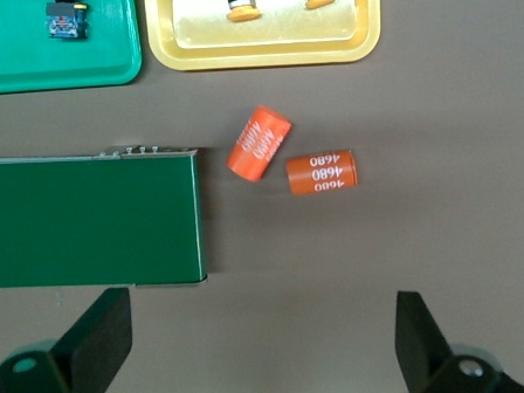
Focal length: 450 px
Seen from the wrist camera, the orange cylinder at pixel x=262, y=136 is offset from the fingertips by 3 cm to the left.
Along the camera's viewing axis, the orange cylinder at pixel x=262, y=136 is 53 cm out.
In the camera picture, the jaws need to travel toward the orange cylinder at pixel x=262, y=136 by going up.
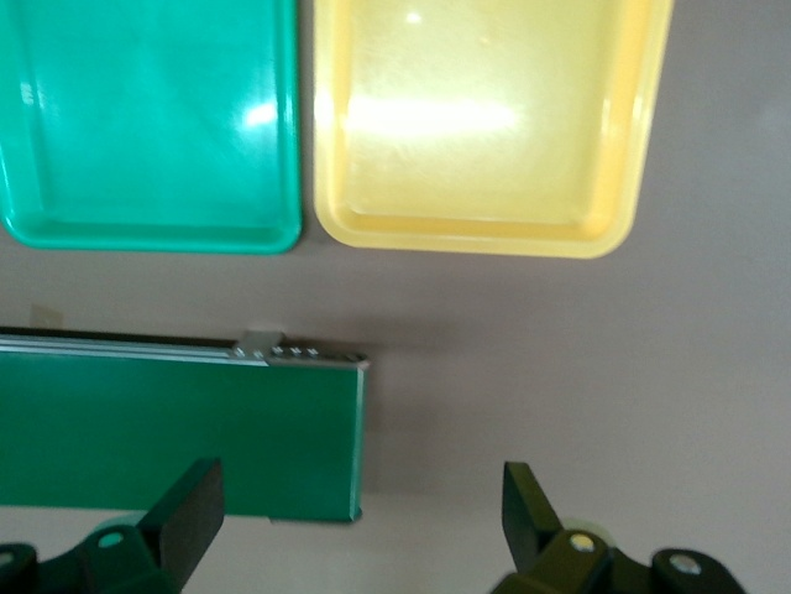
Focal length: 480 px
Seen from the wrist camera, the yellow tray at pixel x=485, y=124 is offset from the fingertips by 9 cm to the right.
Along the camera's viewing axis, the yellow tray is 40 cm out.
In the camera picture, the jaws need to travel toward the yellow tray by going up.
